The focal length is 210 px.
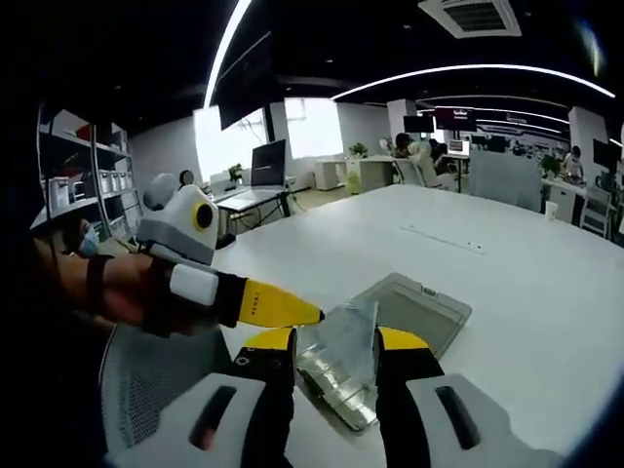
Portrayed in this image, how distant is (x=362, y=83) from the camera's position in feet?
12.382

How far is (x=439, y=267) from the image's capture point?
1.360 feet

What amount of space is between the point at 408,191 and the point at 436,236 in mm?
604

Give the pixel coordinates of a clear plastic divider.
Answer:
[342,346]

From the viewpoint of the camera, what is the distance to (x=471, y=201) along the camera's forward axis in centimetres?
82.7

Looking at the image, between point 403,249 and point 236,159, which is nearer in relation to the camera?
point 403,249

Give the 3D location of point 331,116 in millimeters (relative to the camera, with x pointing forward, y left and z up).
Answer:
(4904, -65, 3305)

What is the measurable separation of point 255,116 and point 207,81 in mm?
1513

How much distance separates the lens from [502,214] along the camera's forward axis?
0.628 m

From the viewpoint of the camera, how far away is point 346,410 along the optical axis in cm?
17.9

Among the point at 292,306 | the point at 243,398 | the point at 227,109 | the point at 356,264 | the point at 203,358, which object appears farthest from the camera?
the point at 227,109

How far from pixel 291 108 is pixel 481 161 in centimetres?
477.9

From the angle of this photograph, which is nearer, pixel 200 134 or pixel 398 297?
pixel 398 297

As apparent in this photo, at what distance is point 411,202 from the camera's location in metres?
0.888

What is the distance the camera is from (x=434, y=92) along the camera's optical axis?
13.225 feet

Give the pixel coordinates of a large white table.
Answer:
(506, 264)

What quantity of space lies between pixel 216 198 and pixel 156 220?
91.35 inches

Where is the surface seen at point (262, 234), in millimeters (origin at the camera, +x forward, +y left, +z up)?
(756, 251, 13)

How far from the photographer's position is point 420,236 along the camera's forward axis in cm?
56.6
